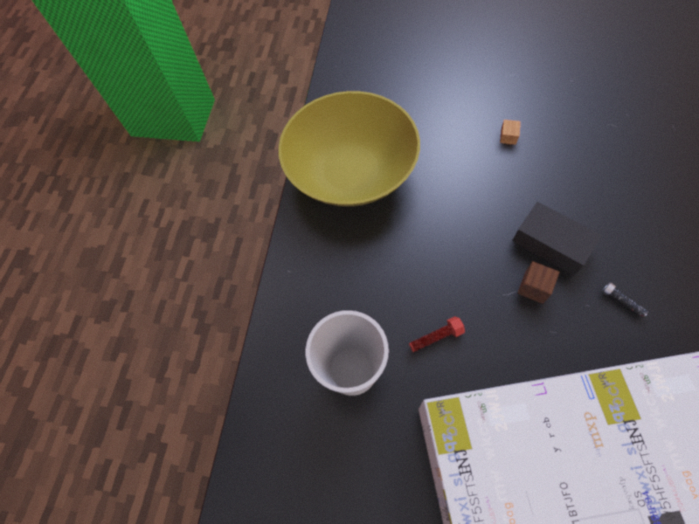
[request] quick q: the bowl at <349, 148> under 27 centimetres from the cam? Return a boolean.
[reply] False
[request] quick q: the spot at <660, 431> under 60 centimetres from the cam? Return a boolean.
[reply] True
[request] quick q: the cube at <538, 282> under 20 centimetres from the cam? Return a boolean.
[reply] False
[request] quick q: the bolt at <624, 299> under 31 centimetres from the cam? Return a boolean.
[reply] False
